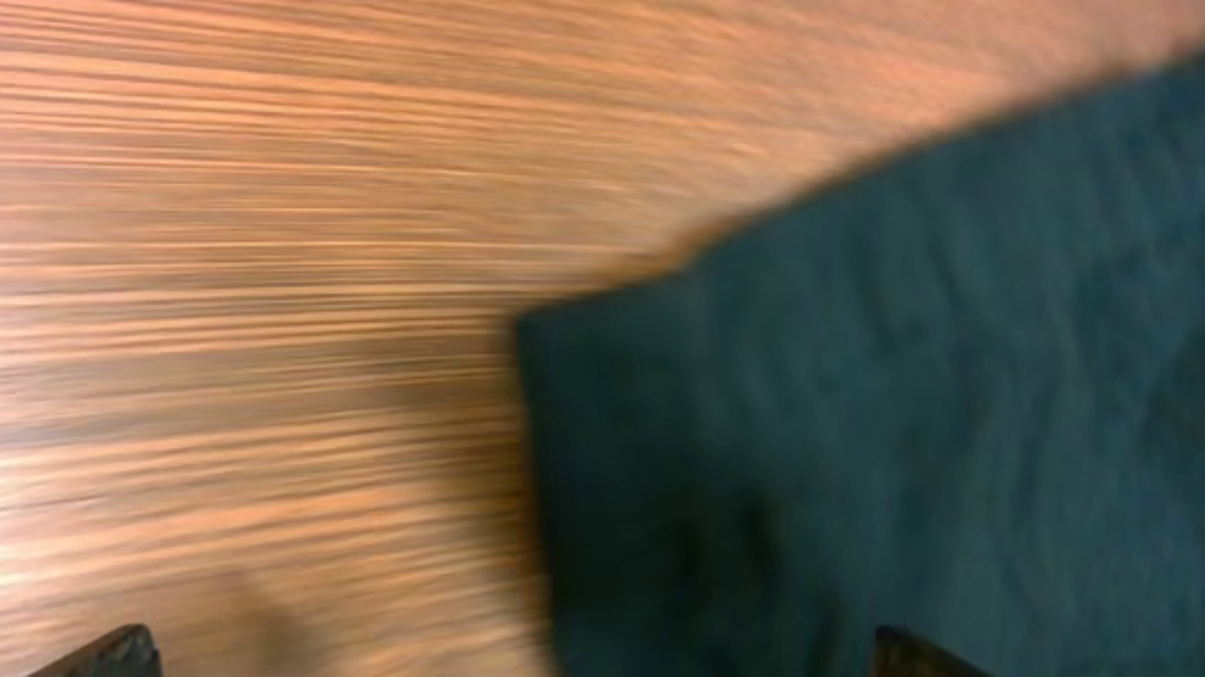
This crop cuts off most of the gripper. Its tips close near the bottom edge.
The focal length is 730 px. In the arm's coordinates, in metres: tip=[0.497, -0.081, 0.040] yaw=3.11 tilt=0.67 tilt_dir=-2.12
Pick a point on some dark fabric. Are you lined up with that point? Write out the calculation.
Dark fabric: at (883, 424)
Where the gripper would land if it went straight down: (418, 604)
Gap right in the image ≈ 0.127 m
Gap up in the image ≈ 0.041 m
Image right, in the arm's axes = (cos(yaw), sin(yaw)) = (cos(3.11), sin(3.11)) = (-1.000, 0.032)
Image up, in the arm's axes = (-sin(yaw), cos(yaw)) = (-0.032, -1.000)
Move = gap right * image right + gap up * image up = 0.127 * (-1.000, 0.032) + 0.041 * (-0.032, -1.000) = (-0.128, -0.037) m
New position = tip + move = (0.497, -0.081) + (-0.128, -0.037) = (0.369, -0.118) m
Distance to move = sqrt((-0.128)^2 + (-0.037)^2) = 0.133 m
Lined up (within 0.02 m)? 0.133 >= 0.02, so no
